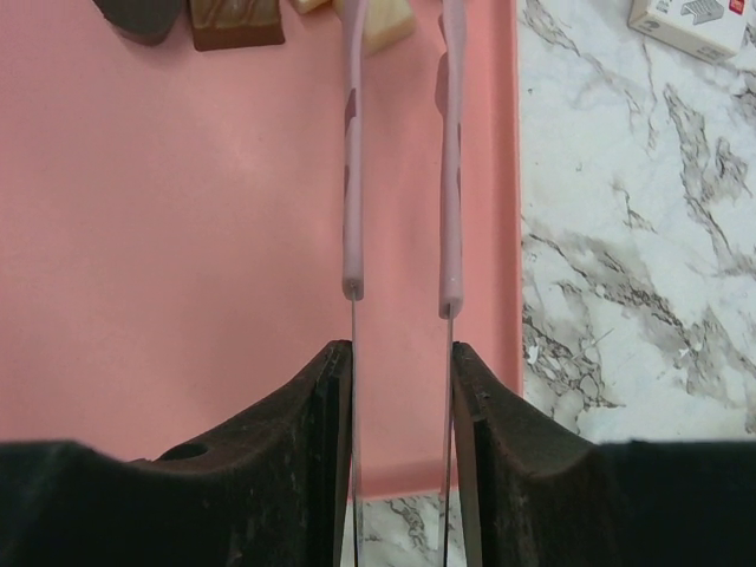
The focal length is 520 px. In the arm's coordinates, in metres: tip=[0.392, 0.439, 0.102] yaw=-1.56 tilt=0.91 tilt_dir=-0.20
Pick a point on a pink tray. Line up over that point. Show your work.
Pink tray: pixel (135, 164)
Spot straight below the gripper: (364, 331)
Error right in the image ≈ -0.090 m
Error up in the image ≈ 0.069 m
Image right, in the arm's axes = (cos(yaw), sin(yaw)) = (cos(-1.56), sin(-1.56)) = (0.011, -1.000)
Image up, in the arm's axes = (-sin(yaw), cos(yaw)) = (1.000, 0.011)
Move = error right · image right + error up · image up = -0.090 · (0.011, -1.000) + 0.069 · (1.000, 0.011) = (0.068, 0.091) m
Goal = tip + move = (0.392, 0.439) + (0.068, 0.091) = (0.460, 0.530) m
Distance to move = √(0.068² + 0.091²) = 0.114 m
Lined up already (within 0.02 m)? 0.114 ≥ 0.02, so no
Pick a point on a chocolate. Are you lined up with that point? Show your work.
Chocolate: pixel (232, 32)
Spot straight below the gripper: (364, 331)
Error right in the image ≈ -0.053 m
Error up in the image ≈ 0.119 m
Image right, in the arm's axes = (cos(yaw), sin(yaw)) = (cos(-1.56), sin(-1.56)) = (0.011, -1.000)
Image up, in the arm's axes = (-sin(yaw), cos(yaw)) = (1.000, 0.011)
Move = error right · image right + error up · image up = -0.053 · (0.011, -1.000) + 0.119 · (1.000, 0.011) = (0.118, 0.054) m
Goal = tip + move = (0.392, 0.439) + (0.118, 0.054) = (0.510, 0.493) m
Distance to move = √(0.118² + 0.054²) = 0.130 m
Lined up (within 0.02 m)? 0.130 ≥ 0.02, so no
